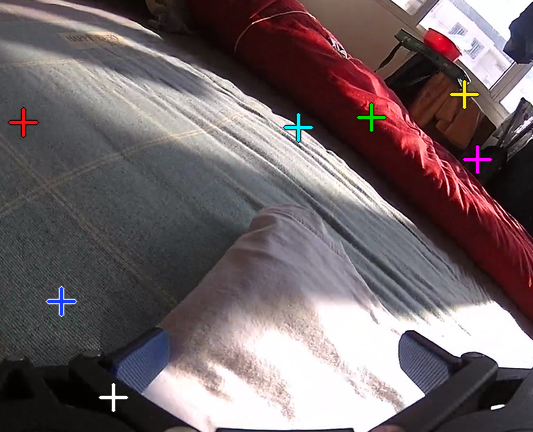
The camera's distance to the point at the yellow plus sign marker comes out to 61 in.
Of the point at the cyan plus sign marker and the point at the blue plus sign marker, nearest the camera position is the point at the blue plus sign marker.
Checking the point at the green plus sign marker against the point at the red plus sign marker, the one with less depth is the point at the red plus sign marker.
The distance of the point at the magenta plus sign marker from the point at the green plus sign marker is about 63 in.
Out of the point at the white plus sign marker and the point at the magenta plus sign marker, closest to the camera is the point at the white plus sign marker.
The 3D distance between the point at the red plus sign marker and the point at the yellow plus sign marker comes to 74 in.
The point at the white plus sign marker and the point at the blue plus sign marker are 4 in apart.
